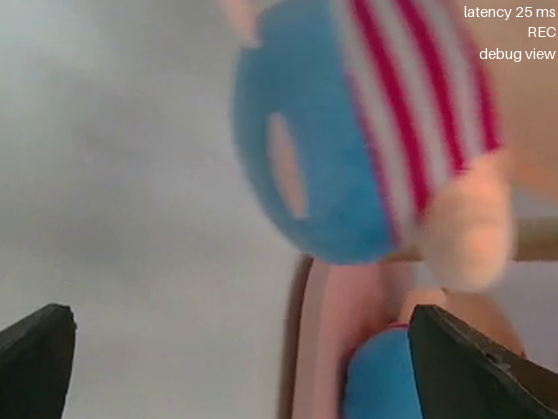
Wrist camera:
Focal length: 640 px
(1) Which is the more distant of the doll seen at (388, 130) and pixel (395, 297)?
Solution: pixel (395, 297)
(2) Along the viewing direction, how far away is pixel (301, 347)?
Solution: approximately 0.410 m
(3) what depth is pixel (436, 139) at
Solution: approximately 0.175 m
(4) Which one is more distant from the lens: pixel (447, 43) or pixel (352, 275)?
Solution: pixel (352, 275)
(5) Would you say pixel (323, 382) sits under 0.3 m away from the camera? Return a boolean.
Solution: false
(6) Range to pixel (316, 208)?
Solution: approximately 0.183 m
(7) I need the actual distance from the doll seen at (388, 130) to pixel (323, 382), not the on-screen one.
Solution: approximately 0.269 m
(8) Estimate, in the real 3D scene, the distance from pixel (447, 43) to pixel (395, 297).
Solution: approximately 0.353 m
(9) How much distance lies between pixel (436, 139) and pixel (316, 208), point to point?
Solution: approximately 0.038 m
